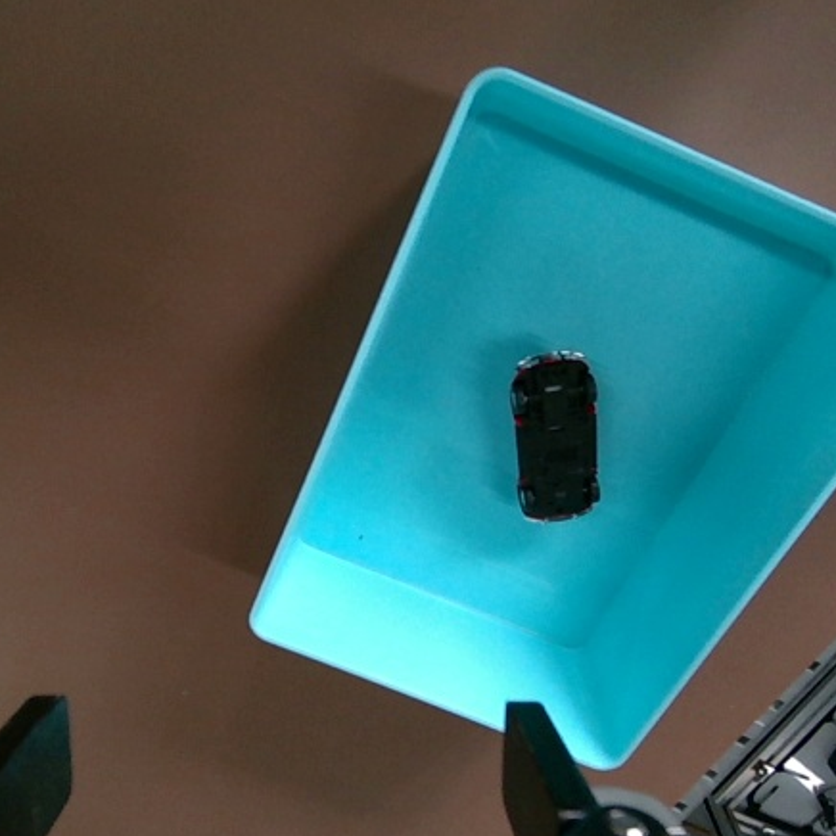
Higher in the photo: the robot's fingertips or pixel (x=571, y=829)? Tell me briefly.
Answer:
The robot's fingertips are higher in the photo.
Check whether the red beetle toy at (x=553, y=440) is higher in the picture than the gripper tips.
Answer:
Yes.
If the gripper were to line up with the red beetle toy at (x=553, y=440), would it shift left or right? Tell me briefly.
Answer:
Confirmed: right.
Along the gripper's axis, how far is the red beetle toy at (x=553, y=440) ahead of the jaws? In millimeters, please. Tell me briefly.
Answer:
283 mm or so.
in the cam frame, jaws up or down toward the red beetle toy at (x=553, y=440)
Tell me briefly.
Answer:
Move up in the image.
